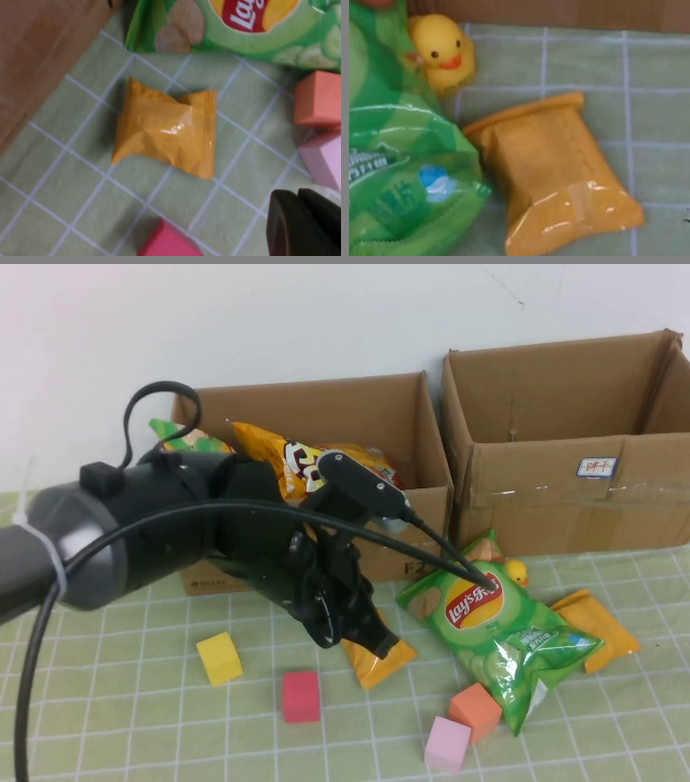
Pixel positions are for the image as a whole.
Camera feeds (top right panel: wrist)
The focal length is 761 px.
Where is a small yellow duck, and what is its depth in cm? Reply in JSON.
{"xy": [441, 52], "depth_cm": 40.7}
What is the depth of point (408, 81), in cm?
35.6
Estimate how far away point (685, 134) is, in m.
0.420
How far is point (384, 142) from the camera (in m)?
0.339
